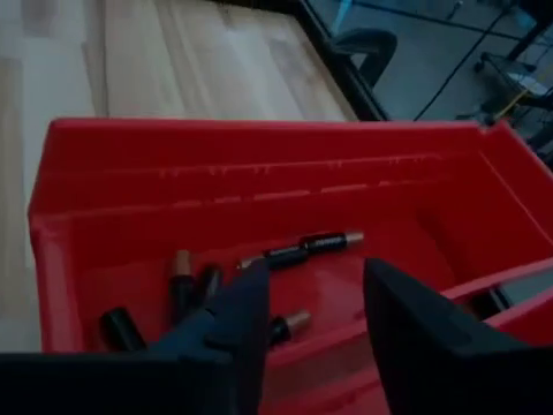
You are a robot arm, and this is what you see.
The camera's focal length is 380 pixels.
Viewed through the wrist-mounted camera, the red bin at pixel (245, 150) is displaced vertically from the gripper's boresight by 1.9 cm up.
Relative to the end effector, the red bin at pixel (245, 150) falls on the left.
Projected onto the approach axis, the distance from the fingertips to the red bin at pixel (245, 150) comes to 8.5 cm.
